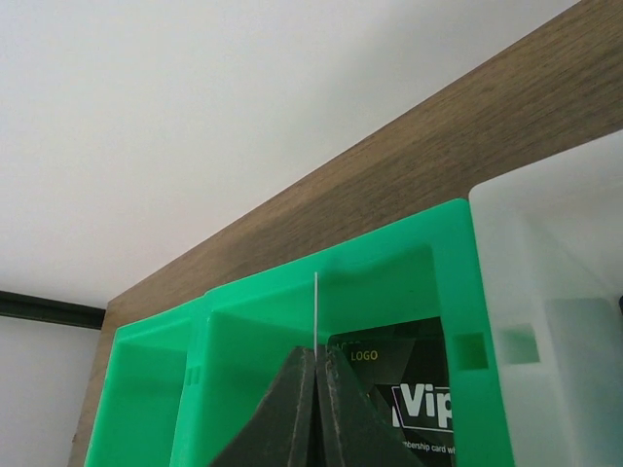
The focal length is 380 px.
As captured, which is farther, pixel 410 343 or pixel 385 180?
pixel 385 180

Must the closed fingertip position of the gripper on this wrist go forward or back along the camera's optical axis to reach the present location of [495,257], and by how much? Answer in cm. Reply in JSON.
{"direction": "back", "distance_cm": 1.9}

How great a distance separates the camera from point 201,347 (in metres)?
0.155

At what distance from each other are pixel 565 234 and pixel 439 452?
95mm

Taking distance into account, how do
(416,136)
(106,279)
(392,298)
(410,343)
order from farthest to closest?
(106,279) > (416,136) > (410,343) > (392,298)

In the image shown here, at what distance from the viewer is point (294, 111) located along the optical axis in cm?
22.9

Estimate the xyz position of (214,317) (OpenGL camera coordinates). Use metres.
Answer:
(-0.039, -0.035, -0.156)

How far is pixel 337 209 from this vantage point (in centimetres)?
24.5

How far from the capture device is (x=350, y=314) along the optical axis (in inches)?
6.00

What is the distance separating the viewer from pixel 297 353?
87mm

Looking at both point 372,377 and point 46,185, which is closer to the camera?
point 372,377

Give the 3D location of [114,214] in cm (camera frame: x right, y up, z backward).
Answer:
(-17.7, 1.7, -34.2)

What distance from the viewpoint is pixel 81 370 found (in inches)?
22.98

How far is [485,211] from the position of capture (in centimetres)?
8.1

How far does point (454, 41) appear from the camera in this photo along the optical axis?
187 mm

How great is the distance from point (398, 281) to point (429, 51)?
13.7cm

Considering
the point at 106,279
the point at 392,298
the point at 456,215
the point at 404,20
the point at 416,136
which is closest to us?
the point at 456,215

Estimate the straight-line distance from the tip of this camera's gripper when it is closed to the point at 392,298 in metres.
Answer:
0.046

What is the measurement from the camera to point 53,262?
441 millimetres

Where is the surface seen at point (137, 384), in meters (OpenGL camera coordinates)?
(-0.109, -0.096, -0.239)

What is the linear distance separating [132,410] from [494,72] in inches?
11.09

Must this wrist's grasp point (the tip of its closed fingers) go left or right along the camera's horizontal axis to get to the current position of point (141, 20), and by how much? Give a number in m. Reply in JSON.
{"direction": "left", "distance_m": 0.081}

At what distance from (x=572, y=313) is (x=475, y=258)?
0.076ft

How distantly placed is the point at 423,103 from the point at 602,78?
0.282 feet

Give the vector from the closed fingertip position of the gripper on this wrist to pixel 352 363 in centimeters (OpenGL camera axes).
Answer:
(1.8, -2.6, -8.0)

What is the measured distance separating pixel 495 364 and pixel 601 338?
0.135ft

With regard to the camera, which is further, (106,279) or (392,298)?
(106,279)
